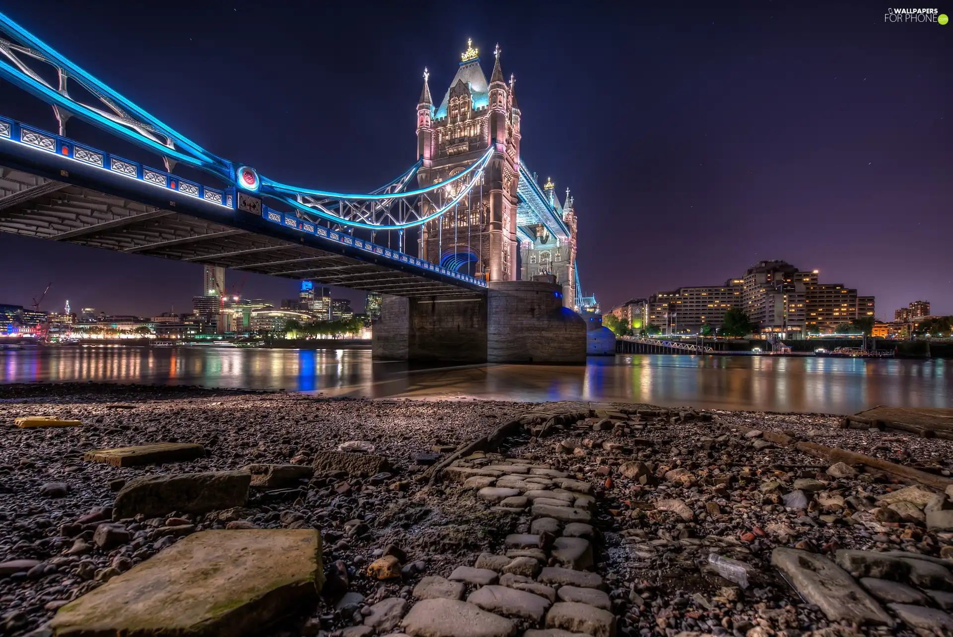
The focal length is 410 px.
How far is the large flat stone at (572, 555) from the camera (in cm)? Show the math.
Opposite edges: (550, 553), (593, 553)
True size ≈ 28.0 cm
Apparent size = 593 − 550 = 43 px
Distance = focal length × true size ÷ apparent size = 410 × 28.0 ÷ 43 = 267.0 cm
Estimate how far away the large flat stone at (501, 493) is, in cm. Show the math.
Opposite edges: (477, 491), (519, 494)
True size ≈ 39.1 cm
Apparent size = √((519 − 477)² + (494 − 491)²) = 42 px
Distance = focal length × true size ÷ apparent size = 410 × 39.1 ÷ 42 = 381.7 cm
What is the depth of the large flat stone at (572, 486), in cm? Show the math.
Opposite edges: (552, 481), (591, 488)
True size ≈ 38.7 cm
Apparent size = √((591 − 552)² + (488 − 481)²) = 40 px
Distance = focal length × true size ÷ apparent size = 410 × 38.7 ÷ 40 = 396.7 cm
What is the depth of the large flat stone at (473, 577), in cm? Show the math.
Opposite edges: (451, 573), (498, 579)
True size ≈ 29.1 cm
Apparent size = √((498 − 451)² + (579 − 573)²) = 47 px
Distance = focal length × true size ÷ apparent size = 410 × 29.1 ÷ 47 = 253.9 cm
